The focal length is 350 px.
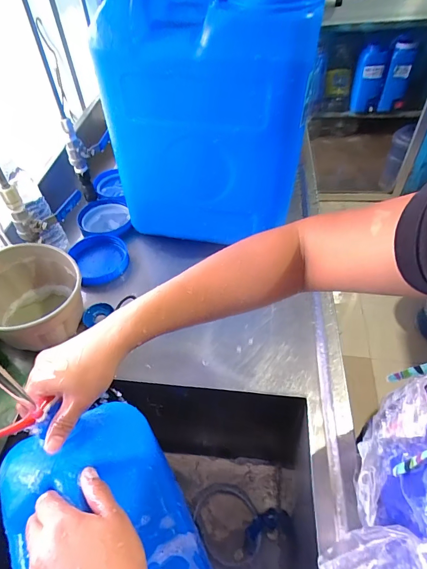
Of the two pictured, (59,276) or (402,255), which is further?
(59,276)

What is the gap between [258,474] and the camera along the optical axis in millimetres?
766

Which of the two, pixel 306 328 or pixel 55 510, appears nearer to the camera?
pixel 55 510

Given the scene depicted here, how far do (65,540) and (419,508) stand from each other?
0.832ft

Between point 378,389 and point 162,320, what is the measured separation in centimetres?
142.3

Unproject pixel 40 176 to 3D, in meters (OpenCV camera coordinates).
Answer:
(-0.398, -0.247, 0.797)

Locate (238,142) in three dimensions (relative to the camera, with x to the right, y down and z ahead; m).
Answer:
(0.037, -0.215, 0.546)

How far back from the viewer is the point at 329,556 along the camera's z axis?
248 millimetres

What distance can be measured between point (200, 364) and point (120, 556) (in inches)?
12.58

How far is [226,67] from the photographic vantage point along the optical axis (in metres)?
0.479

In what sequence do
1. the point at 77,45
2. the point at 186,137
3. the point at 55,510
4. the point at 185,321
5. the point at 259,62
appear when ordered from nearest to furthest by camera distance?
the point at 55,510 → the point at 185,321 → the point at 259,62 → the point at 186,137 → the point at 77,45

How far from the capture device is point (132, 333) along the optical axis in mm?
329

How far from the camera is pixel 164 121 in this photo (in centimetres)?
53.3

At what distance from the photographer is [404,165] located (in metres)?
2.055

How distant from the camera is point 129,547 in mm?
254

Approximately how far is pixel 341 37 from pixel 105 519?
281.2 cm

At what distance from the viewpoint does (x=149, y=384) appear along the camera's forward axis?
0.541 m

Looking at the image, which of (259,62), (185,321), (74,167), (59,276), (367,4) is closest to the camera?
(185,321)

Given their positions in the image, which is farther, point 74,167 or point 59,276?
point 74,167

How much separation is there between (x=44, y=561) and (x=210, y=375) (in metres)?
0.328

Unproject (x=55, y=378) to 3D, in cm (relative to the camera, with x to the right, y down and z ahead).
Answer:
(-15.0, 8.9, 32.2)

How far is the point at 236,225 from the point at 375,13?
1.582 m

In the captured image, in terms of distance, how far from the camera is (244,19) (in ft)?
1.491
